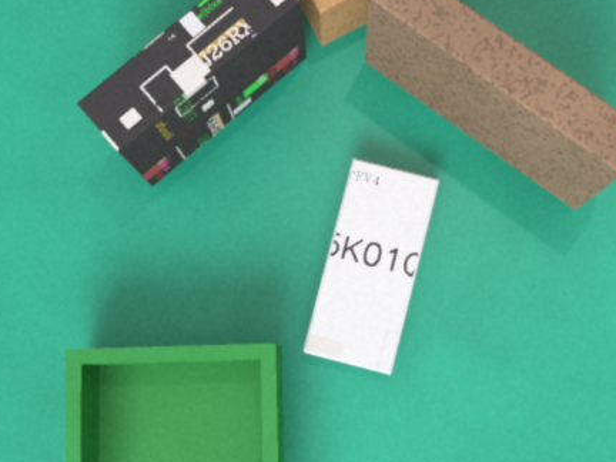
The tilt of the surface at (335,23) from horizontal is 90°.
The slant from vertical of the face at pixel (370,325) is 90°.
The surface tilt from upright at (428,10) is 90°.
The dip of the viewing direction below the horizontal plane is 81°.
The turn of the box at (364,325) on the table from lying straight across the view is 75°.
